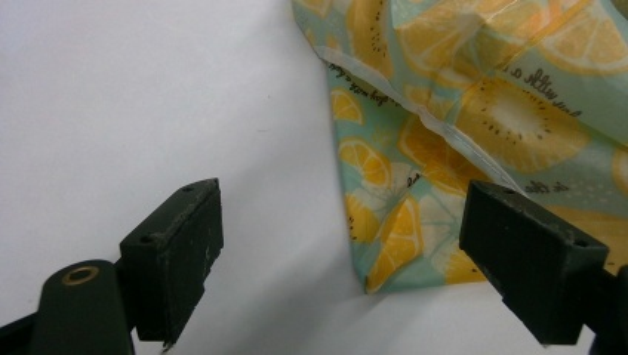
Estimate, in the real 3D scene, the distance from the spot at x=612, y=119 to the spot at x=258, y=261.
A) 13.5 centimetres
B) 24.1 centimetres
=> A
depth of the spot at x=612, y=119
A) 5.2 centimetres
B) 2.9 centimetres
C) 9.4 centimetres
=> C
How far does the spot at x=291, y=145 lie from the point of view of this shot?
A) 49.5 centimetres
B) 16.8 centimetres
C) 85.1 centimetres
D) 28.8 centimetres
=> B
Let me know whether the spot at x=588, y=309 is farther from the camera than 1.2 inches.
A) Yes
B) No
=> A
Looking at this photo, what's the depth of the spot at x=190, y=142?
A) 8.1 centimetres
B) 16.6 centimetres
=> B
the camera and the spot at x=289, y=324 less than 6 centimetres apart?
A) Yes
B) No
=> B
